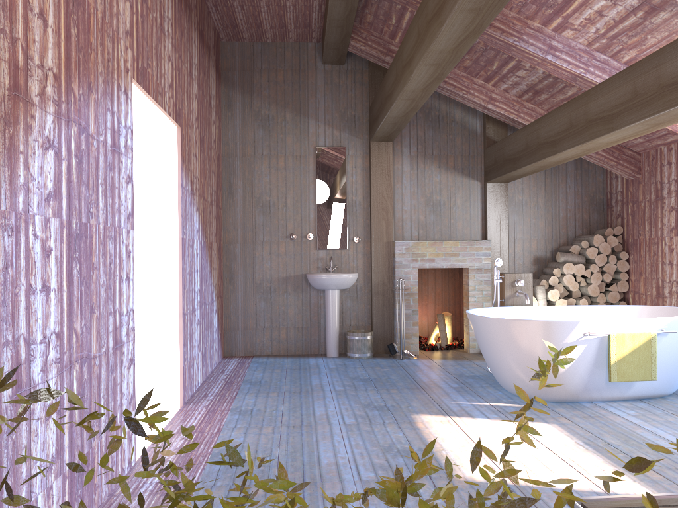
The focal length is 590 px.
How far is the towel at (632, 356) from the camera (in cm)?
425.6
